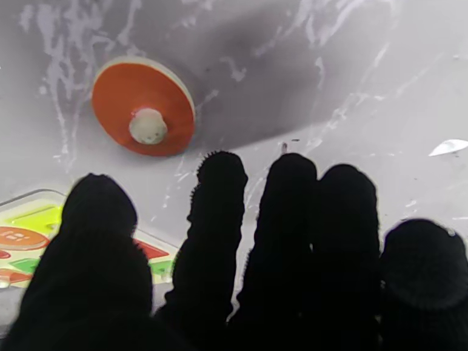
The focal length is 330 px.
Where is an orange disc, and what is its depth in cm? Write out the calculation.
Position in the image: (136, 86)
Endpoints: (93, 89), (194, 123)
Apparent span = √((194 − 93)² + (123 − 89)²) = 107 px
Physical span ≈ 3.8 cm
Distance from the camera = focal length × physical span / apparent span = 330 × 3.8 / 107 = 11.7 cm
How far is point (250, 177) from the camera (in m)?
0.174
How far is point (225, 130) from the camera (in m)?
0.140
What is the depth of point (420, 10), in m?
0.094
